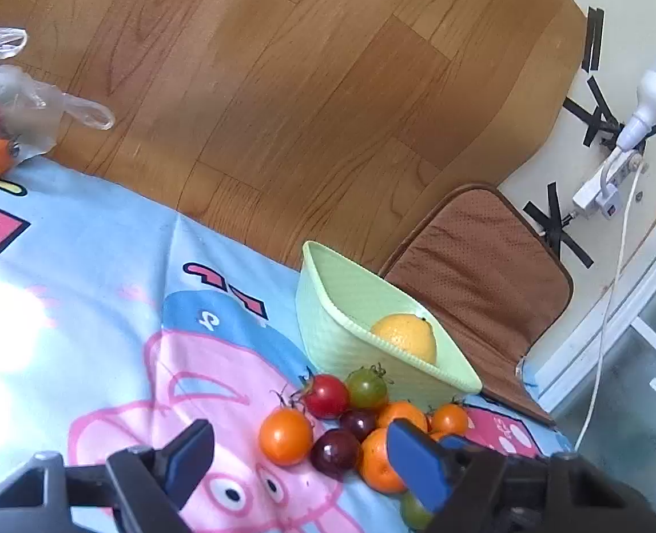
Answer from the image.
So how far away from us is point (421, 450) in this picture? A rough figure will do. Tell me briefly.
Answer: 11 centimetres from the camera.
So how far away from us is point (433, 112) in this picture? A rough figure will do. Tell me briefly.
Answer: 47 centimetres from the camera.
So how far away from us is point (166, 72) in this picture? A rough figure will do. Tell me briefly.
Answer: 40 centimetres from the camera.
So how far away from us is point (499, 402) in this picture? A rough figure will do. Tell me briefly.
Answer: 52 centimetres from the camera.
